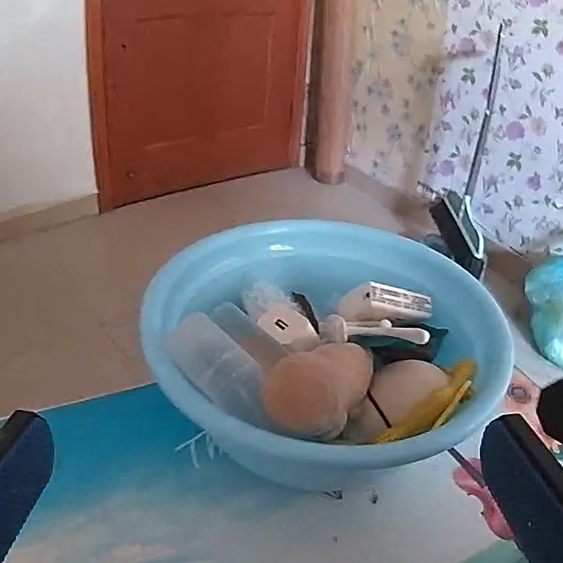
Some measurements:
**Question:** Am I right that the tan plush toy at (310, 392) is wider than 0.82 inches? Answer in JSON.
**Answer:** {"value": true}

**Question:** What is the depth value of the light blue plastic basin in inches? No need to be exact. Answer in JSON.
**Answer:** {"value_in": 17}

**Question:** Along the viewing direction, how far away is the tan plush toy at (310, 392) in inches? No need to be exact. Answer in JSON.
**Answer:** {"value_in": 10}

